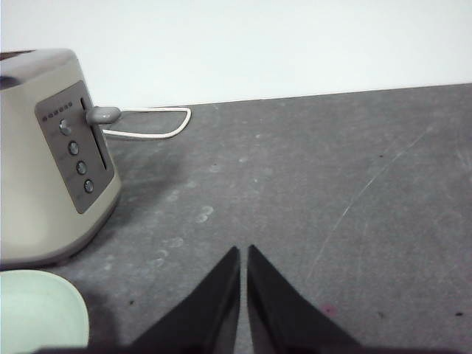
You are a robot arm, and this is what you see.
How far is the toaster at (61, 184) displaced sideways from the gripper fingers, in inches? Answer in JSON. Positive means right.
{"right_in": -6.5}
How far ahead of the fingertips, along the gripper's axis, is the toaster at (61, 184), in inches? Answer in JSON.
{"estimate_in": 6.9}
